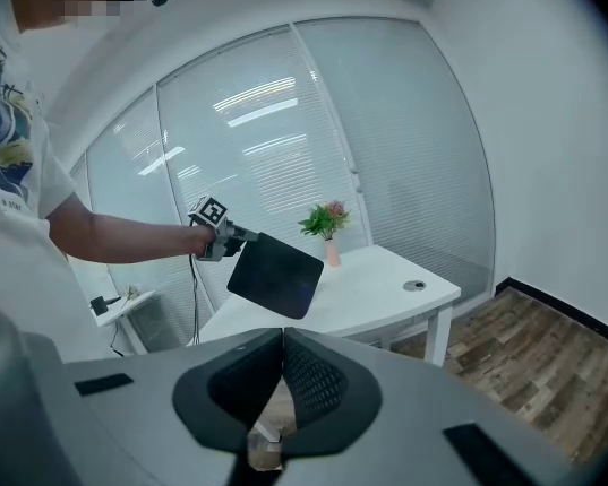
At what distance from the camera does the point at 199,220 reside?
1.200 feet

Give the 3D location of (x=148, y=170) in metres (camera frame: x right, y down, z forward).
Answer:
(-1.124, -0.546, 0.910)

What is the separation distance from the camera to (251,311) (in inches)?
23.28

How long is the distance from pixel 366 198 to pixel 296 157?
0.46 meters

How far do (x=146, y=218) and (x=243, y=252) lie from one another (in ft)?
3.69

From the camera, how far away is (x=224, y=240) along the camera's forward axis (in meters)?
0.40

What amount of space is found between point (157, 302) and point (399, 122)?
218.5cm

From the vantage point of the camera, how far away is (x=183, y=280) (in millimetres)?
1047

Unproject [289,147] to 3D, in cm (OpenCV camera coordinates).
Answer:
(-7.7, -54.6, 90.0)

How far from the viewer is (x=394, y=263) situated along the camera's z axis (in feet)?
2.15

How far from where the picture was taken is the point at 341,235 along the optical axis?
0.97 meters

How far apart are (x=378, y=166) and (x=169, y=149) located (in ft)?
4.50

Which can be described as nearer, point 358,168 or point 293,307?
point 293,307

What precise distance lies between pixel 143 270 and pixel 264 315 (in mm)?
1271

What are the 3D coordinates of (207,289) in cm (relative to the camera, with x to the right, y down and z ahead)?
(-66.5, 33.0, 105.8)

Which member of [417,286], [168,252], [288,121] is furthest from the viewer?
[288,121]

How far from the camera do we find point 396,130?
2.842 ft

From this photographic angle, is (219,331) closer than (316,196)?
Yes

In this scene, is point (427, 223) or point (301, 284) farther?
point (427, 223)

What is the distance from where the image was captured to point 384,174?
2.986 ft

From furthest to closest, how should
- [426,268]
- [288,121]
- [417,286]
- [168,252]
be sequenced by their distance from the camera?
[426,268], [288,121], [417,286], [168,252]

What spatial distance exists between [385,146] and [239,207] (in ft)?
3.06

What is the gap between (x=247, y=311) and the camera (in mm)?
599
